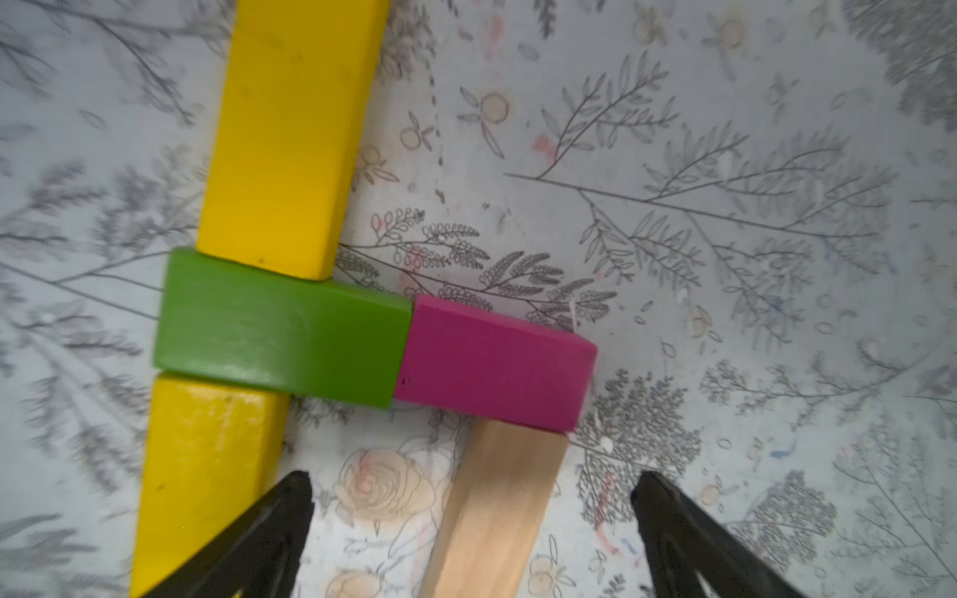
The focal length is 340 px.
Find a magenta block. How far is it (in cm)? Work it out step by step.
Location: (498, 363)
Endpoints: (405, 345), (587, 387)
Apparent size = sqrt((587 - 405)^2 + (387 - 345)^2) = 187 px
Physical size ≈ 6.0 cm
Distance = focal length * physical size / apparent size = 340 * 6.0 / 187 = 10.9 cm
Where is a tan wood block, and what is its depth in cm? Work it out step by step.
Location: (498, 508)
Endpoints: (446, 500), (538, 532)
Apparent size = sqrt((538 - 446)^2 + (532 - 500)^2) = 97 px
Physical size ≈ 3.3 cm
Distance = focal length * physical size / apparent size = 340 * 3.3 / 97 = 11.6 cm
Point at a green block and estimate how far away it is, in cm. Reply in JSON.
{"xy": [279, 326], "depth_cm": 8.9}
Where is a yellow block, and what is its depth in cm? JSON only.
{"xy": [288, 139], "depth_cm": 8.2}
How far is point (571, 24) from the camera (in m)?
0.105
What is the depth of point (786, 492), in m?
0.154
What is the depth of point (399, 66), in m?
0.098
